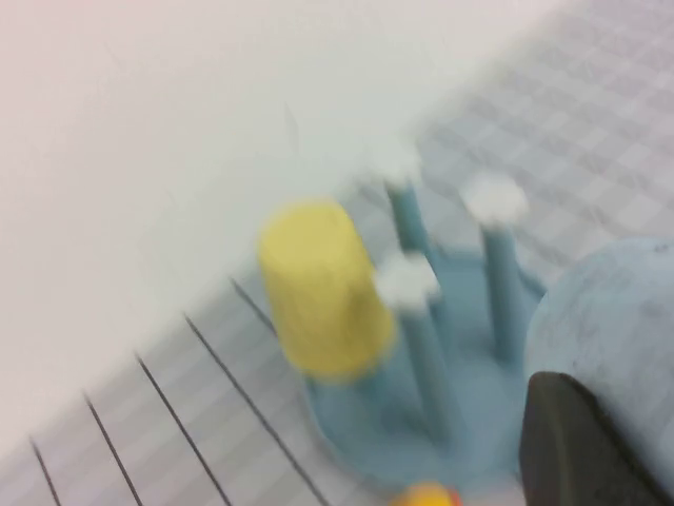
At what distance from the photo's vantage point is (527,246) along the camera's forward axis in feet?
1.762

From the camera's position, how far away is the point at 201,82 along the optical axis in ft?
1.487

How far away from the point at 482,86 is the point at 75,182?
0.470 meters

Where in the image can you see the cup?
(612, 315)

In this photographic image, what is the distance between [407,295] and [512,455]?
0.151 m

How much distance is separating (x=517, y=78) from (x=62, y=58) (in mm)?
495

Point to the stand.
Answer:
[421,421]

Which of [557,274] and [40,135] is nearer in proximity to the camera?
[40,135]

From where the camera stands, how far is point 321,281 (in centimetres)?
35.7

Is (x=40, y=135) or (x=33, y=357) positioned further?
(x=33, y=357)

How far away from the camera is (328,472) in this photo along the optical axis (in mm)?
434

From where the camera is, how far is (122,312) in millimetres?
492

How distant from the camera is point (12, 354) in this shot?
1.479 feet

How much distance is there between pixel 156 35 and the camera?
16.50 inches

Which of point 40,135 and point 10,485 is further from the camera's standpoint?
point 10,485

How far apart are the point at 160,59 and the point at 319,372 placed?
0.757ft

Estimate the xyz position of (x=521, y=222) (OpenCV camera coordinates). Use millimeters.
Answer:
(158, -32, 557)

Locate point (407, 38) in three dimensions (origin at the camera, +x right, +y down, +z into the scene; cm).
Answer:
(6.0, -19.5, 56.9)

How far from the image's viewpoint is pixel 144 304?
19.70 inches
